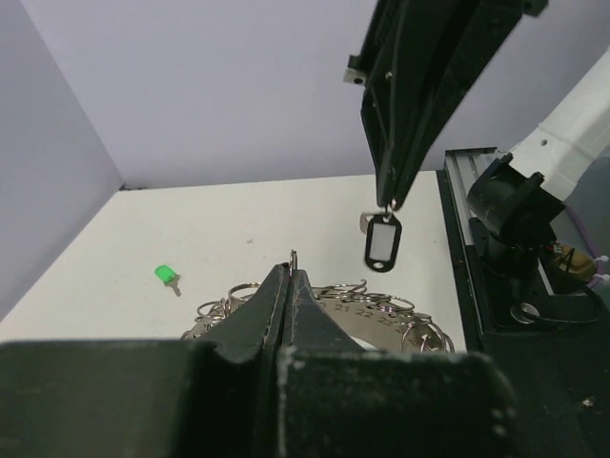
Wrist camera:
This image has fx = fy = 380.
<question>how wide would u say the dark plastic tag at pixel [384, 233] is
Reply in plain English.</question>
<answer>I'd estimate 21 mm.</answer>
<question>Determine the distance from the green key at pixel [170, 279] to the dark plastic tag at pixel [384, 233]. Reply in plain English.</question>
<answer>About 446 mm apart.</answer>
